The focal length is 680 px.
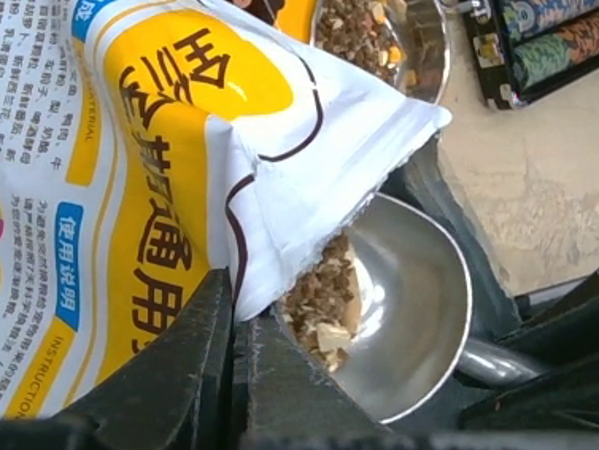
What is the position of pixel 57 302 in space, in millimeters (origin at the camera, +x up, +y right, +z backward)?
(-21, -67, -188)

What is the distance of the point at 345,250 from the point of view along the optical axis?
0.26m

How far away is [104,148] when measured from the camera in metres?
0.18

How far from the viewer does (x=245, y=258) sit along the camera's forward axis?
0.450 ft

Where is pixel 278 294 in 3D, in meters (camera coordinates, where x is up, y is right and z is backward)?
(-0.014, -0.004, -0.138)

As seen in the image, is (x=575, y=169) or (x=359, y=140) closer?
(x=359, y=140)

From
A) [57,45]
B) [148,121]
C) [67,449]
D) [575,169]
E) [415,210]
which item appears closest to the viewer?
[67,449]

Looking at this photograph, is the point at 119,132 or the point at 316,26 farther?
the point at 316,26

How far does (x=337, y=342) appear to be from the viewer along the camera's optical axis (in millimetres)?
266

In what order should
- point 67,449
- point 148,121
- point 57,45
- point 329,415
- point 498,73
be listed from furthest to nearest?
point 498,73
point 57,45
point 148,121
point 329,415
point 67,449

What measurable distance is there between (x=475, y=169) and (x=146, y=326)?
0.51 m

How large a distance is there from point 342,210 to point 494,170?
0.53 metres

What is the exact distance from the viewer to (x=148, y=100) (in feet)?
0.51

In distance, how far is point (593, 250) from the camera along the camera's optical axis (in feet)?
2.48

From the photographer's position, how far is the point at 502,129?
25.85 inches

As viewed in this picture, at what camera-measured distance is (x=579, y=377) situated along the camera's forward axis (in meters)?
0.25

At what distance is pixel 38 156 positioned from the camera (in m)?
0.19

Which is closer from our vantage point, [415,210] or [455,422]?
[415,210]

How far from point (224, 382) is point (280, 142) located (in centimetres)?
7.8

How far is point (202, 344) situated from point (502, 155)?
0.60 metres

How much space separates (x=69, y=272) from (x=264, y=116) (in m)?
0.07

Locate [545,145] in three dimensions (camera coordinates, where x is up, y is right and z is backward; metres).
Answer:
(0.081, 0.249, -0.697)

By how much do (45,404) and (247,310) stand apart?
9.3cm
